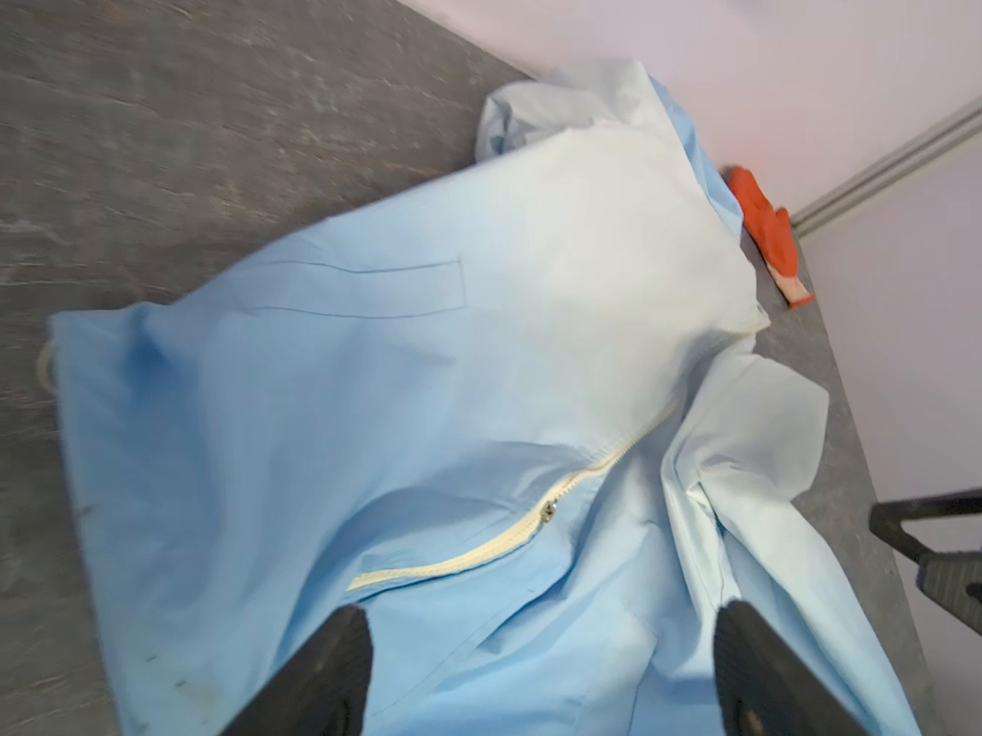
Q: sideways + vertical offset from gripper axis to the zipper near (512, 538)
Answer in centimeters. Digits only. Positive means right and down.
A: -0.9, 12.7
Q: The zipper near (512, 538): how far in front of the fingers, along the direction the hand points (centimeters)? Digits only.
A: 14.6
